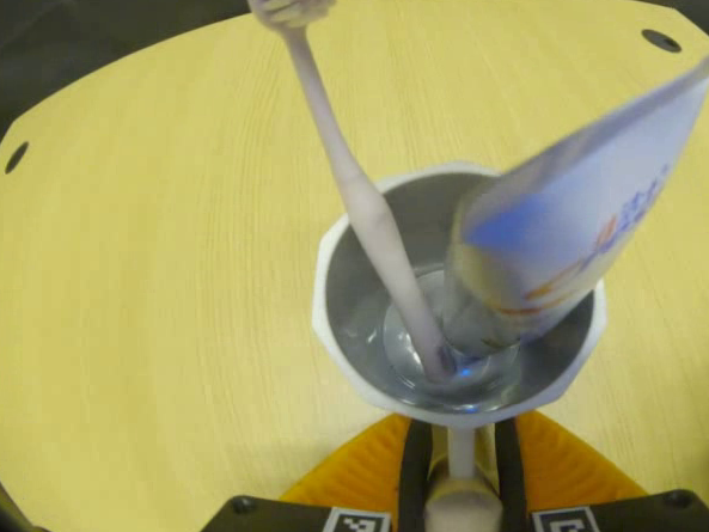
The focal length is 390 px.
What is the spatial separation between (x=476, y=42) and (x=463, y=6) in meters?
0.101

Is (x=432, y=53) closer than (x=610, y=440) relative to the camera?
No

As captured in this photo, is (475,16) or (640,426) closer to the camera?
(640,426)

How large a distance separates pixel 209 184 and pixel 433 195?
0.714ft

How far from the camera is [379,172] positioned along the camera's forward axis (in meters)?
0.255

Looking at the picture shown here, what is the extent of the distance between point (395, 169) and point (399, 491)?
0.221 meters

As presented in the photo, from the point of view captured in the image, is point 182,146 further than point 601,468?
Yes

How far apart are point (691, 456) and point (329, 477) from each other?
9.04 inches

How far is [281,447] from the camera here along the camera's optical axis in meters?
0.198

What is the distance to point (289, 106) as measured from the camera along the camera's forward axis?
0.297m

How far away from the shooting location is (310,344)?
21.8 centimetres

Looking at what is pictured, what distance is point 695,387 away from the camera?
160 mm

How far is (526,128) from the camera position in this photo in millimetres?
252

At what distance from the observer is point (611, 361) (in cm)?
18.1

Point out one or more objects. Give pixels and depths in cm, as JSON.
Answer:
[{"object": "white cup", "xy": [321, 307], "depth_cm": 10.4}, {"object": "pale toothbrush", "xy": [349, 170], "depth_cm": 10.2}, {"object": "yellow wooden desktop", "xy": [152, 264], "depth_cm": 26.1}]

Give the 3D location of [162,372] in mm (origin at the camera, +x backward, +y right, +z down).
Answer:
(-229, -136, 80)

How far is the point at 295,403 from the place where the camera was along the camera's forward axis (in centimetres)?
20.7

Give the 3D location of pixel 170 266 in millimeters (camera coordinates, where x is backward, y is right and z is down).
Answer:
(-258, -137, 1)
